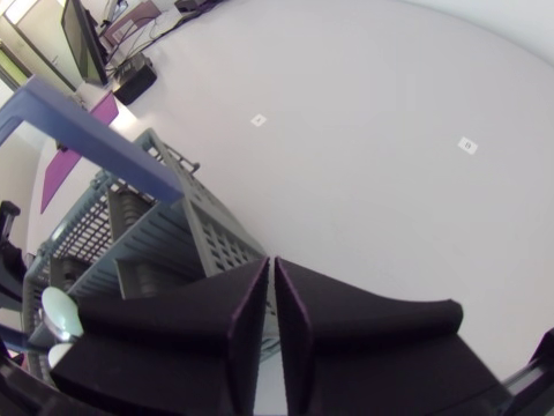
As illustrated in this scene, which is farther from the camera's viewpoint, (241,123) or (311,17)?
(311,17)

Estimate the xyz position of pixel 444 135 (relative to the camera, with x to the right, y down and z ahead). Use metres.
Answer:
(0.162, -0.067, 0.209)

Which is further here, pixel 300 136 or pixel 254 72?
pixel 254 72

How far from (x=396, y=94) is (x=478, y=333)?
248mm

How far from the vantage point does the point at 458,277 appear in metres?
0.158

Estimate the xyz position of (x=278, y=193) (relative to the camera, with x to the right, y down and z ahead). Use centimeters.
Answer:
(0.2, -1.4, 24.8)

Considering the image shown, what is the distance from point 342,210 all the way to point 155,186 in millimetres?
150

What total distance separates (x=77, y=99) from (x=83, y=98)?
2.9 centimetres

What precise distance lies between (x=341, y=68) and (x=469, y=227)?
24.3 cm

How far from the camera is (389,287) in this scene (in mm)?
177

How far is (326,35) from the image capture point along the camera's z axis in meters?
0.346

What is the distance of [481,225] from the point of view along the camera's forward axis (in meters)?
0.165

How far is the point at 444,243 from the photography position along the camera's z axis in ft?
0.569

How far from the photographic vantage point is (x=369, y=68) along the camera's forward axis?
0.920ft

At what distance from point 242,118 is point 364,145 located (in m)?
0.158

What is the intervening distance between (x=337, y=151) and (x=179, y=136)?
0.757ft

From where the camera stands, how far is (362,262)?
0.633ft

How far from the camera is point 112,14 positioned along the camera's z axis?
738 mm

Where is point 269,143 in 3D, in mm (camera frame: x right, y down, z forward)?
(-8, -70, 280)

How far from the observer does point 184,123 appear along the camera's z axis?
363 millimetres

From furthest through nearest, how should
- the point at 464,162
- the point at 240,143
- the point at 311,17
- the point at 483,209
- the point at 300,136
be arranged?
the point at 311,17 → the point at 240,143 → the point at 300,136 → the point at 464,162 → the point at 483,209

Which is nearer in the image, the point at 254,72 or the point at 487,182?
the point at 487,182

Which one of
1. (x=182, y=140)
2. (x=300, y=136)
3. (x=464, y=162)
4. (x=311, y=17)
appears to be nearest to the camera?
(x=464, y=162)
